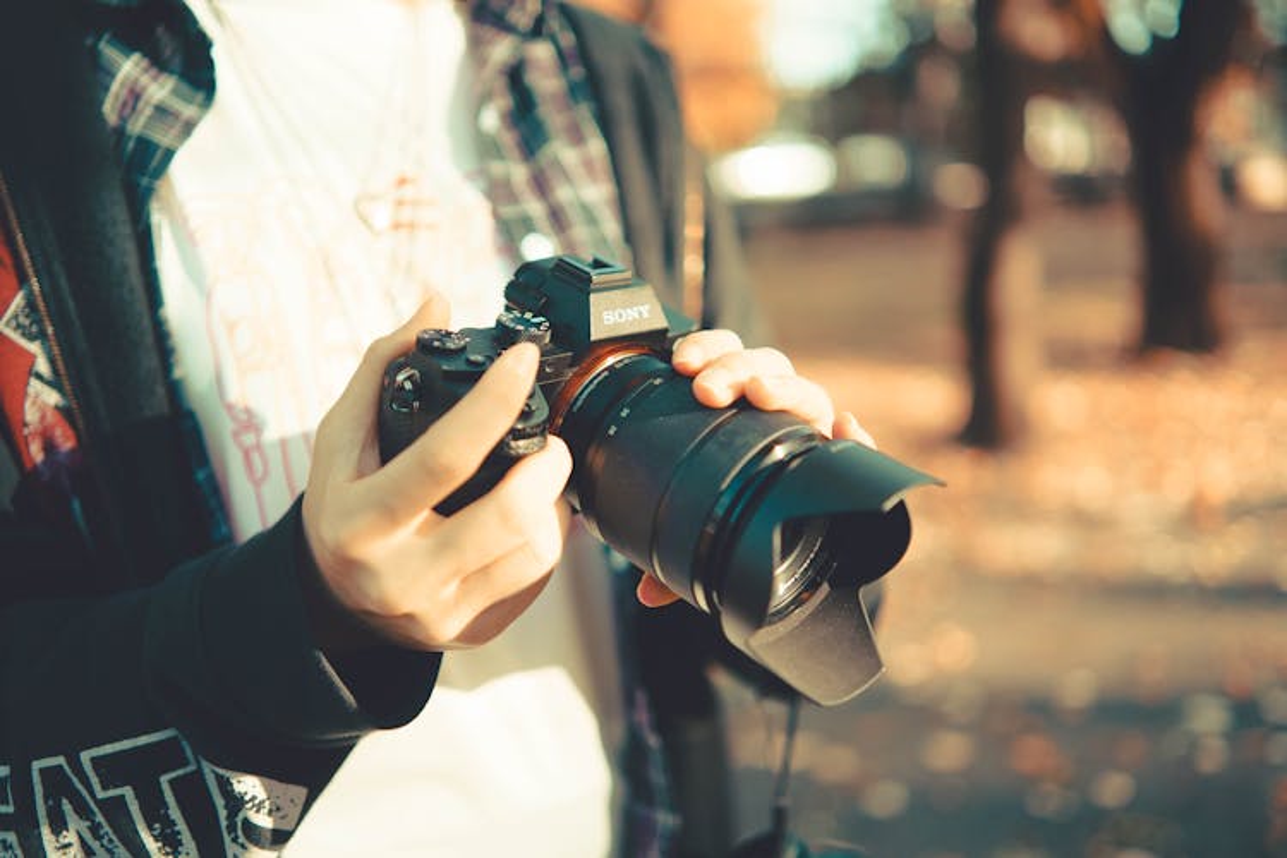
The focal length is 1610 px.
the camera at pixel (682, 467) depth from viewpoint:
20.4 inches
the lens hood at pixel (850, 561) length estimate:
3.3 inches
